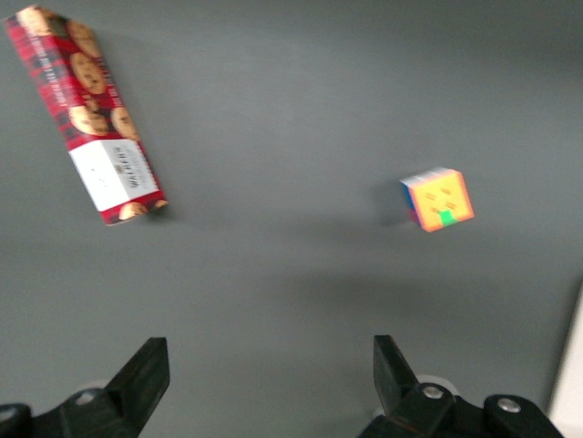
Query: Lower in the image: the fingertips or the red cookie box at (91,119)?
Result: The fingertips.
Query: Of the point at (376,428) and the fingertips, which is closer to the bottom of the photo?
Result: The point at (376,428).
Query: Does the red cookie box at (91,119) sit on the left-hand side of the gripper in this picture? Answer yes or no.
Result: Yes.
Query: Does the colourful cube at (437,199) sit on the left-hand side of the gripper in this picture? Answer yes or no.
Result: No.
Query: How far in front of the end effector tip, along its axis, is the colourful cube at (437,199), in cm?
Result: 25 cm.
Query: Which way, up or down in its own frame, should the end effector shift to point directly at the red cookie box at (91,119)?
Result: Up.
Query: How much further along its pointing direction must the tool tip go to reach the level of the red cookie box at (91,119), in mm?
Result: 223 mm.
